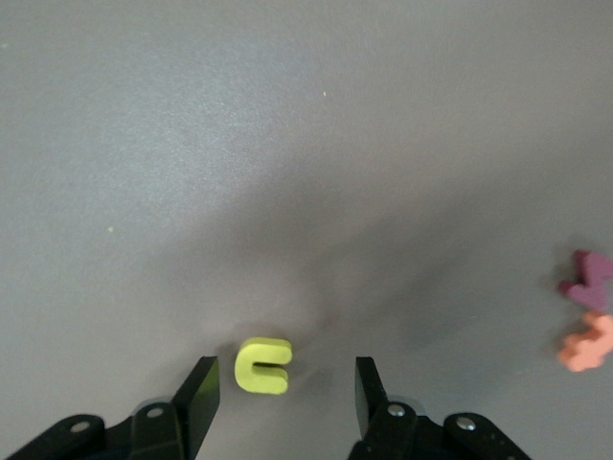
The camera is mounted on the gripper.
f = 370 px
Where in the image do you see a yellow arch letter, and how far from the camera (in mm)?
[263, 365], 171mm
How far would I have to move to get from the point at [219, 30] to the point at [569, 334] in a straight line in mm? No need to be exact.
216
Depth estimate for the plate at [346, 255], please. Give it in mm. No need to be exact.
No plate in this image.
